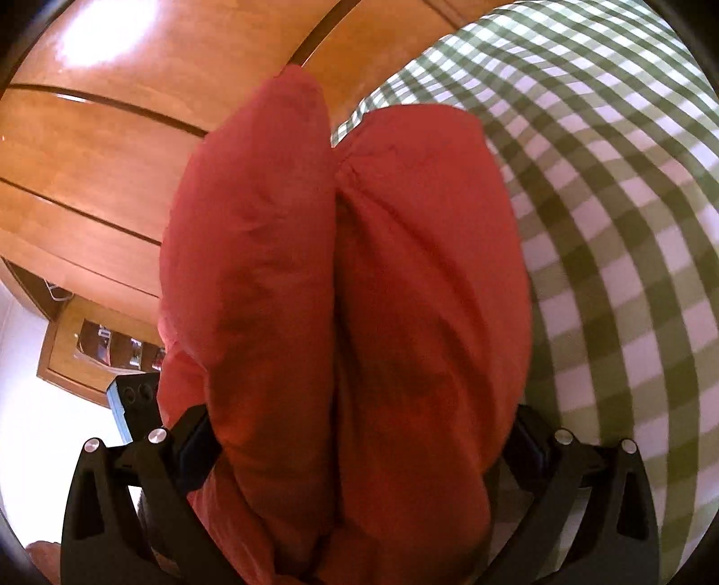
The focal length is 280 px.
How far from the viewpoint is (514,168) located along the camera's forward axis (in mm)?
118

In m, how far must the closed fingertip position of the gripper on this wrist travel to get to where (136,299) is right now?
1.21

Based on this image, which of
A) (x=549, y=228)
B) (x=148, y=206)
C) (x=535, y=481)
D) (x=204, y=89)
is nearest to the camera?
(x=535, y=481)

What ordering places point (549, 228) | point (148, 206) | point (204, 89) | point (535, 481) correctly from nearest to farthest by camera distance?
point (535, 481) → point (549, 228) → point (204, 89) → point (148, 206)

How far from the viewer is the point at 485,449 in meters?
0.07

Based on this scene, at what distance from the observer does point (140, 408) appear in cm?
21.7

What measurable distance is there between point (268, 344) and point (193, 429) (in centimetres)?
4.8

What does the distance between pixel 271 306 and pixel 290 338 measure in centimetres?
1.0

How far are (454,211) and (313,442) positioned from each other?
0.08 metres

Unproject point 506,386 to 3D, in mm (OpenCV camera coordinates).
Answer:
(44, 24, 69)

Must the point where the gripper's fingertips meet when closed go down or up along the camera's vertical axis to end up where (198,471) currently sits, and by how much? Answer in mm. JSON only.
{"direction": "down", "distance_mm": 23}

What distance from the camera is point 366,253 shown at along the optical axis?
0.08m

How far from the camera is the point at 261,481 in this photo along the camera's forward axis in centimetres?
7.2

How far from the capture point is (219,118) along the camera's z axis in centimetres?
36.1

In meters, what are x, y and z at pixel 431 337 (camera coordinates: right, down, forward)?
(0.020, 0.009, 0.070)

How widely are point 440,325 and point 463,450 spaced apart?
1.41 inches

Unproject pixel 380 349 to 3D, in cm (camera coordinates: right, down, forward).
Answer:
(0.7, 1.3, 7.6)

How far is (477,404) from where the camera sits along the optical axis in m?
0.07

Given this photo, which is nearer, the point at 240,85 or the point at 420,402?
the point at 420,402

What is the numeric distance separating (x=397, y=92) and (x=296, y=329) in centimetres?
27.4

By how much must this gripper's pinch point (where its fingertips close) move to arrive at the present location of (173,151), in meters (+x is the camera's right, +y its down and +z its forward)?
(-0.363, -0.337, 0.275)

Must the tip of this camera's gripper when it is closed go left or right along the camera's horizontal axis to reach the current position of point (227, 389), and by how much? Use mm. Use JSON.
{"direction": "left", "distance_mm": 37}

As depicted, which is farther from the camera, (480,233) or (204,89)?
(204,89)

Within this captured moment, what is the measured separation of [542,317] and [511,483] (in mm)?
72

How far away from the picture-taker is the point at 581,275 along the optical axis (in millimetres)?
84

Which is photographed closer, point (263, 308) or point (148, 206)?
point (263, 308)

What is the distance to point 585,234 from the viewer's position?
0.08m
